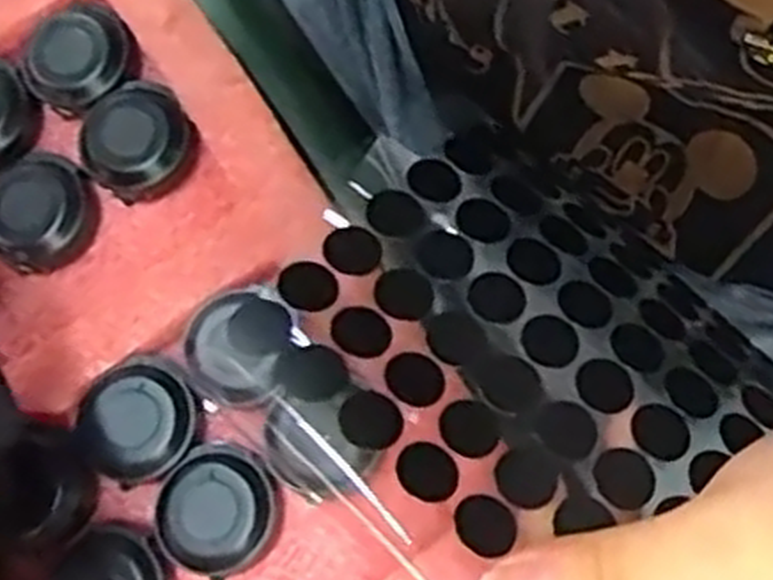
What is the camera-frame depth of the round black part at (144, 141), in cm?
27.3
